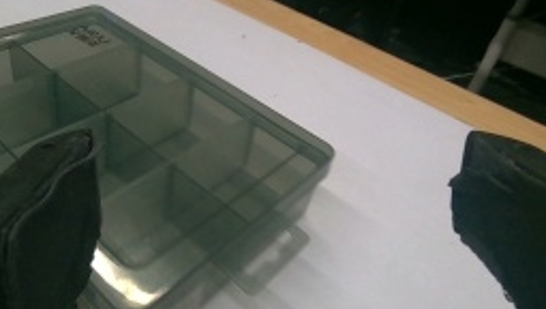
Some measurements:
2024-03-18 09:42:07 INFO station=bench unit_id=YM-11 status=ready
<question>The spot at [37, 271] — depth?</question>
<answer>~2.6 in</answer>
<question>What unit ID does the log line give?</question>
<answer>The log line gives the unit ID as YM-11.</answer>
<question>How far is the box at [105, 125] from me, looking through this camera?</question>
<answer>~9.3 in</answer>
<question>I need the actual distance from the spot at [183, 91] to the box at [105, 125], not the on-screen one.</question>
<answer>~2.2 in</answer>
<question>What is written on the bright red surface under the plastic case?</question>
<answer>The surface under the case is white, not bright red, and no writing can be seen on it.</answer>
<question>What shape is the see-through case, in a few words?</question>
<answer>Rectangular with rounded corners</answer>
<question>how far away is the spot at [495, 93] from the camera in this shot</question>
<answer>~73.3 in</answer>
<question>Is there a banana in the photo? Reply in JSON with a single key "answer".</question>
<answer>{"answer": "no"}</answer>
